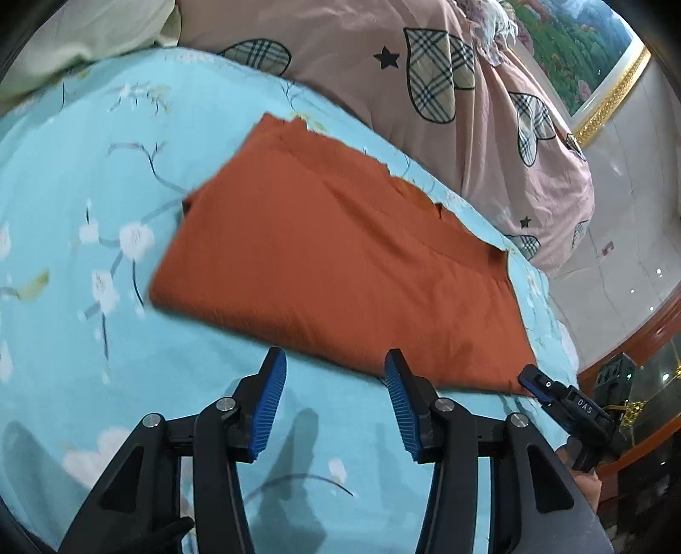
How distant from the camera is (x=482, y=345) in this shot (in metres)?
0.271

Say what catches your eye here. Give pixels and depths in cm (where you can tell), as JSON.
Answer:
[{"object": "light blue floral bedsheet", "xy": [85, 192]}, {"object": "rust-orange garment", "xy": [336, 260]}, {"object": "pink quilt", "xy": [446, 98], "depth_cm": 36.8}]

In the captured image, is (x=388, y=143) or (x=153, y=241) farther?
(x=388, y=143)

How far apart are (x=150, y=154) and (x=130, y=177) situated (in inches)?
1.47

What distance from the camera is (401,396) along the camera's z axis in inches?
3.47

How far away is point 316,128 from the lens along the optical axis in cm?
33.6

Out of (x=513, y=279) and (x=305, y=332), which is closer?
(x=305, y=332)

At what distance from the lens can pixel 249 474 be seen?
102 mm

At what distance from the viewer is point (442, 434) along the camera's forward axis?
0.063 metres

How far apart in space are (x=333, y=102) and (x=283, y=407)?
47.7cm

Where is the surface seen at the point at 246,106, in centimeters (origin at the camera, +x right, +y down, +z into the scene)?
(-11.5, -23.3, 26.7)

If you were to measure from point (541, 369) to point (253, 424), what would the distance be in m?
0.541

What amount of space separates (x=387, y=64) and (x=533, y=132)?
409 mm

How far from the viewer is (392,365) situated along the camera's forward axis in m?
0.104

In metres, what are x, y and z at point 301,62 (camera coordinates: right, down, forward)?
(-0.059, -0.391, 0.332)

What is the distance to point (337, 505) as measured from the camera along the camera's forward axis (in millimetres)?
112

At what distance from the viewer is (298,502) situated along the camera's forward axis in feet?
0.341

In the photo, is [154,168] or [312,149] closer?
[154,168]
